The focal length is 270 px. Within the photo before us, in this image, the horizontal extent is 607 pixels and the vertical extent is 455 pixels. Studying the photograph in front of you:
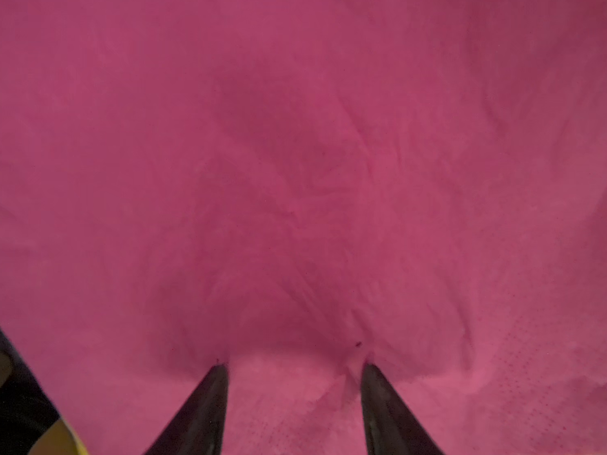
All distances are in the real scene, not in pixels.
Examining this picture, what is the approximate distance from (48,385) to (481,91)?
0.16 m

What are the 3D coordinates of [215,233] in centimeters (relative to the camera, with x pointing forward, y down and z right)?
(8.5, 0.2, -2.8)

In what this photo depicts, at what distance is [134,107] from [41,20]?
0.03 metres

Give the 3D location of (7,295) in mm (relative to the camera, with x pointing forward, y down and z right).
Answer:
(81, 20, -93)

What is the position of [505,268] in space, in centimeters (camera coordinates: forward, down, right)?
(8.6, 1.2, 6.1)

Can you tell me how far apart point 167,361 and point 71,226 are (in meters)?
0.05

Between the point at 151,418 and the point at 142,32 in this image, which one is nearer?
the point at 142,32

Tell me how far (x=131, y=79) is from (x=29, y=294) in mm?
70

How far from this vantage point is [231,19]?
0.07 m

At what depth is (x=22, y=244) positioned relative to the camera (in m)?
0.08

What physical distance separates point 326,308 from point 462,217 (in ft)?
0.16

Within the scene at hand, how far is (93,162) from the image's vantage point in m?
0.08

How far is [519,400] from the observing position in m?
0.09

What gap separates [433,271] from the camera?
86 mm

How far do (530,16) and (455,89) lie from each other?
0.83 inches

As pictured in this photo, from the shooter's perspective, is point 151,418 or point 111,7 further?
point 151,418

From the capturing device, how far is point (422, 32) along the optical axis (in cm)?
7.2

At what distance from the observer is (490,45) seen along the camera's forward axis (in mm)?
73

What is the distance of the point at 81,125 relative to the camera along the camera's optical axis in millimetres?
75

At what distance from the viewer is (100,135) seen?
0.251ft
